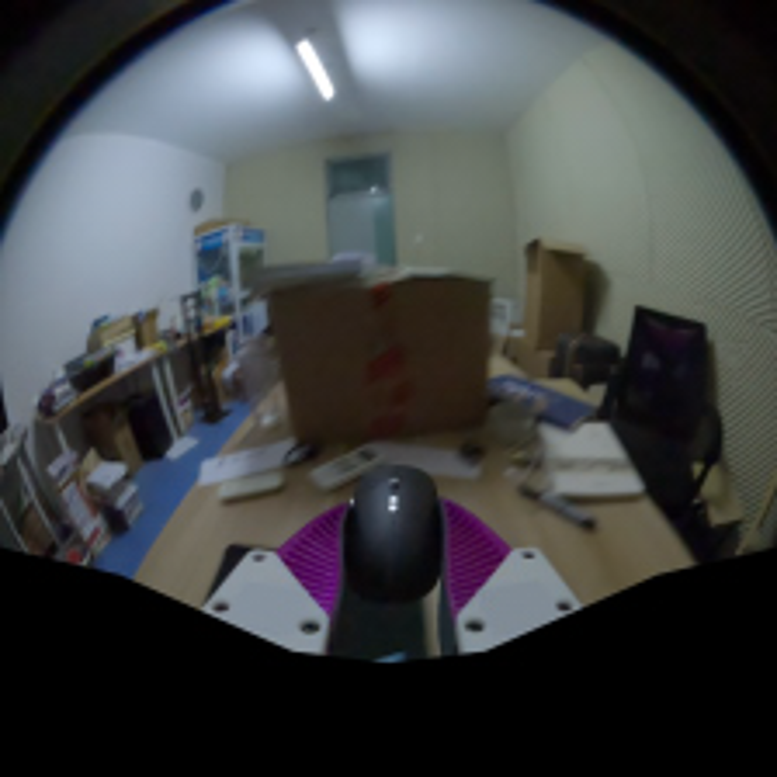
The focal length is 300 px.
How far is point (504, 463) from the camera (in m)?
0.50
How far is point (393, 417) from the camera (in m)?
0.58
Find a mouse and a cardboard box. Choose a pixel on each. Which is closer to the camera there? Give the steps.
Mouse: pixel (393, 539), depth: about 12.2 cm
Cardboard box: pixel (404, 355), depth: about 54.0 cm
Compare the depths: 12.2 < 54.0
Closer: mouse
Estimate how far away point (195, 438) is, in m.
1.99
